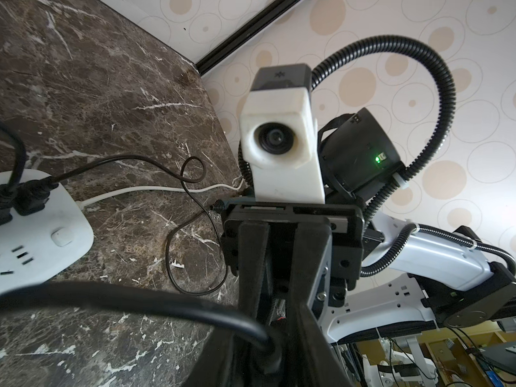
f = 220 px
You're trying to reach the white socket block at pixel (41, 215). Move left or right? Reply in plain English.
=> With the gripper as reference, the white socket block at pixel (41, 215) sits to the left.
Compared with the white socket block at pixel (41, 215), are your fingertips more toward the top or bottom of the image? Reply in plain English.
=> The fingertips are closer to the bottom edge than the white socket block at pixel (41, 215).
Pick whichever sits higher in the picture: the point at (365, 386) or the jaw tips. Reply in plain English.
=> The jaw tips are higher in the picture.
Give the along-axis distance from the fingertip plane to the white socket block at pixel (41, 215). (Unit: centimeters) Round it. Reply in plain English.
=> In the pointing direction, the distance still to close between the jaws and the white socket block at pixel (41, 215) is 11 cm.
